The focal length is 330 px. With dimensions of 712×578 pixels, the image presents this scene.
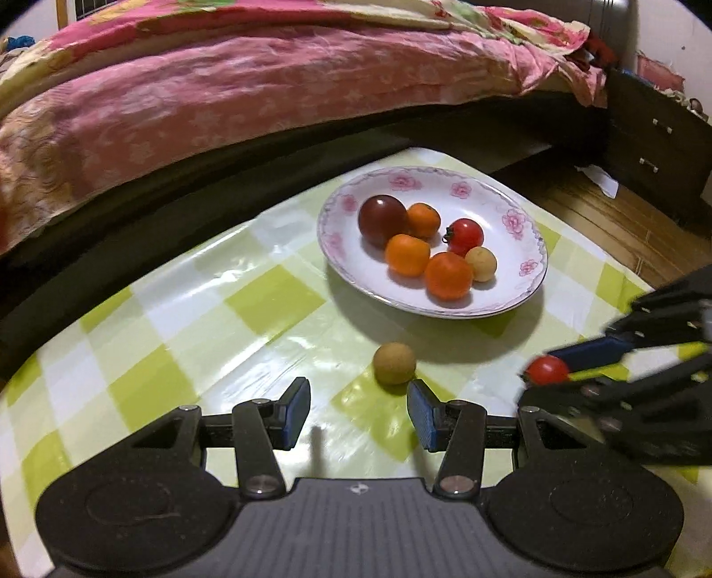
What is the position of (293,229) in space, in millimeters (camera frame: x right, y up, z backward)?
(-57, 69, -281)

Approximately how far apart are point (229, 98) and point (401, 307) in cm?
22.2

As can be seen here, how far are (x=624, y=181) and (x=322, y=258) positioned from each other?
146.1 cm

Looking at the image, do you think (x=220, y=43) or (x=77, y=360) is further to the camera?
(x=220, y=43)

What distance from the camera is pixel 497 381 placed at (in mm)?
201

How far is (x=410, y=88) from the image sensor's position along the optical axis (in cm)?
33.7

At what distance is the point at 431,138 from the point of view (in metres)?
0.401

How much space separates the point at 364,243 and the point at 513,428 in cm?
20.4

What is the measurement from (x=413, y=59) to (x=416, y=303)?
0.309 m

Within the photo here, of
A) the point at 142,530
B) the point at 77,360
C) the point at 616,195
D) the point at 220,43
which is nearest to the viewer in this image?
the point at 142,530

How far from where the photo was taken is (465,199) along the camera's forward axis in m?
0.297

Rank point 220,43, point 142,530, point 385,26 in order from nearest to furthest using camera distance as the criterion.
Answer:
point 142,530 < point 220,43 < point 385,26

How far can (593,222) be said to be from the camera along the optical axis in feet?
2.606

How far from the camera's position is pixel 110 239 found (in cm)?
20.9

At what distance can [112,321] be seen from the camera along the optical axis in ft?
0.690

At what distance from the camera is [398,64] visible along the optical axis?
305mm

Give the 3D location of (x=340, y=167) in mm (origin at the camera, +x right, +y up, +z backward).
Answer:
(-20, 151, -334)

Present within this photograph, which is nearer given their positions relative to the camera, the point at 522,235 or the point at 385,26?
the point at 522,235

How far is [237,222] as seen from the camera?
11.32 inches

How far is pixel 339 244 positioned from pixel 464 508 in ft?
0.724

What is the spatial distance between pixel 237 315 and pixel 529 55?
755 mm

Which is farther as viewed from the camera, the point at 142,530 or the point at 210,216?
the point at 210,216

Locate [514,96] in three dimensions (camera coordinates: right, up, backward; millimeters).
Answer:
(280, 382, -457)
